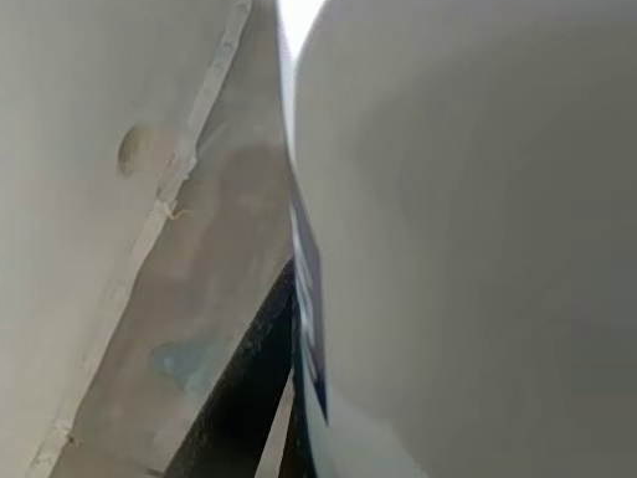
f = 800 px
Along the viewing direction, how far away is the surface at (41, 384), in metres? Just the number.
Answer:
0.268
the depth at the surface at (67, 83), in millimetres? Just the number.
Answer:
239
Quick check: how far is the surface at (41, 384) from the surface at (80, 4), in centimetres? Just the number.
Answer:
11.9
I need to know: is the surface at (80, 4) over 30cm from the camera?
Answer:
no
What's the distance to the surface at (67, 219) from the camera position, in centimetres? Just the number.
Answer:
25.5
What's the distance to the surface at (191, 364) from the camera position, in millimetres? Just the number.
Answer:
289
